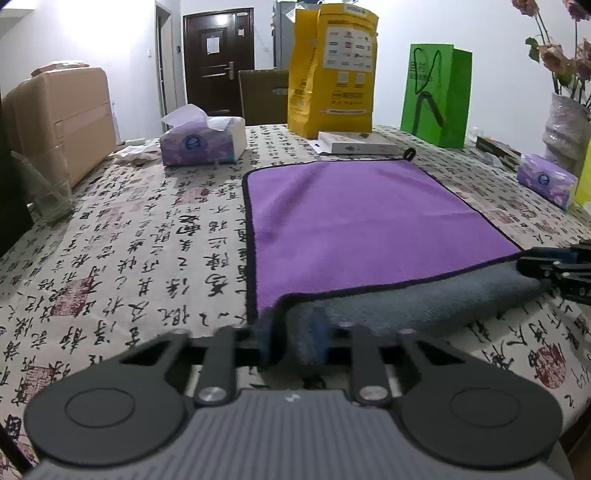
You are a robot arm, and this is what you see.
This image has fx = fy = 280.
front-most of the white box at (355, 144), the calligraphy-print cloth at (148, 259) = the calligraphy-print cloth
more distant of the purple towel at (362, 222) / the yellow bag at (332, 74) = the yellow bag
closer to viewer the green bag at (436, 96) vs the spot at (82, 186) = the spot at (82, 186)
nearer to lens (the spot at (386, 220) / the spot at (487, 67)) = the spot at (386, 220)
